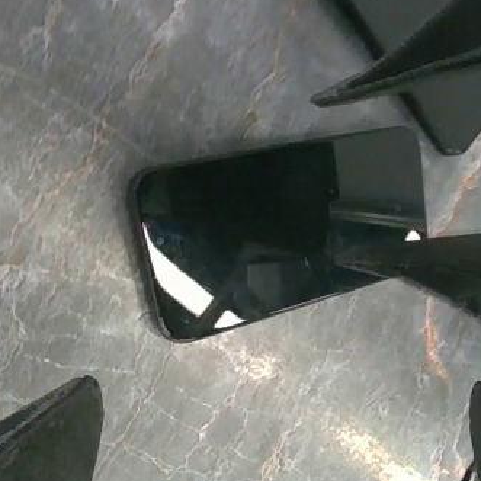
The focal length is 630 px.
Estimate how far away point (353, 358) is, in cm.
31.4
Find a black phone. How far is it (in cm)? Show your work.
Location: (247, 217)
Edge pixels: (268, 149), (298, 306)
Size in the image = √((298 - 268)² + (306 - 149)²) = 160 px
Physical size ≈ 6.9 cm
Distance from the camera = focal length · physical size / size in the image = 630 · 6.9 / 160 = 27.2 cm
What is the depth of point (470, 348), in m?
0.357
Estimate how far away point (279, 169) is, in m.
0.268
